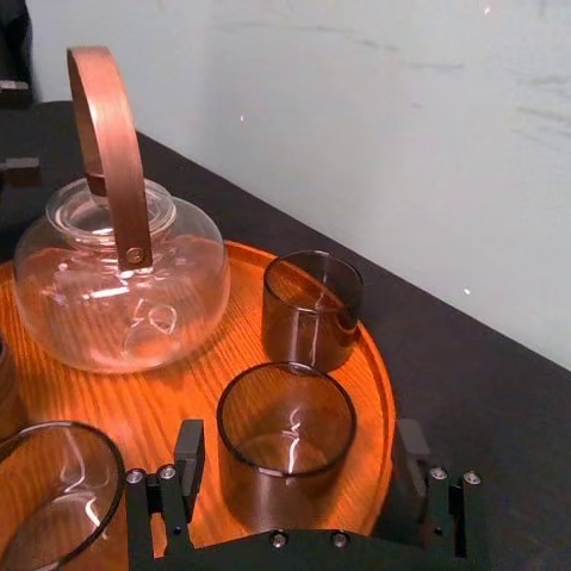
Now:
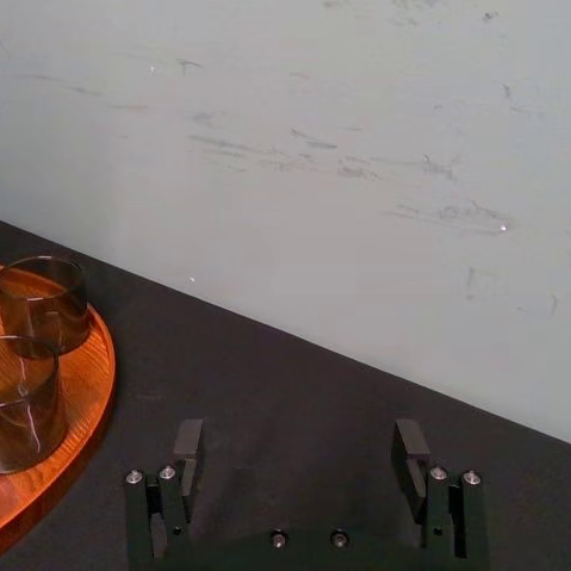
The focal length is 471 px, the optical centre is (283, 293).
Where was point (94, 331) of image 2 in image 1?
[359, 351]
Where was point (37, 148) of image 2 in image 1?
[301, 114]
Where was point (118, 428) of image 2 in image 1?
[396, 498]
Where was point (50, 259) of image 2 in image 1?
[326, 256]
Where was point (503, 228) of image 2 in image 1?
out of view
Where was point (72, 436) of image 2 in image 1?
[342, 499]
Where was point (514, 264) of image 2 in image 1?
out of view
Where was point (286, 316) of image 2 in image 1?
out of view
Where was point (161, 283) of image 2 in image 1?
[422, 288]
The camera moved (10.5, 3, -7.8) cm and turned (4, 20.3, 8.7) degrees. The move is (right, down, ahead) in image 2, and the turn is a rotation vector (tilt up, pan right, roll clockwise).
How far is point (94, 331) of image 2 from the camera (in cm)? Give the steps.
Match in image 1: (359, 351)
Lens distortion: small
With the camera's turn undone = (359, 351) rotated by (-4, -20.3, -8.7) degrees = (201, 386)
Parallax in x = 201 - 94 = 107 px
Pixels from centre = 201 - 283 = -82 px
Depth = (focal length × move right - pixels from centre × move ahead) / parallax = (471 × 10.5 - (-82) × (-7.8)) / 107 = (4945.5 - 639.6) / 107 = 4305.9 / 107 = 40.2 cm
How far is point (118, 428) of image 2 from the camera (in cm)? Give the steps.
Match in image 1: (396, 498)
Lens distortion: small
With the camera's turn undone = (396, 498) rotated by (-4, -20.3, -8.7) degrees = (260, 524)
Parallax in x = 260 - 118 = 142 px
Pixels from centre = 260 - 283 = -23 px
Depth = (focal length × move right - pixels from centre × move ahead) / parallax = (471 × 10.5 - (-23) × (-7.8)) / 142 = (4945.5 - 179.4) / 142 = 4766.1 / 142 = 33.6 cm
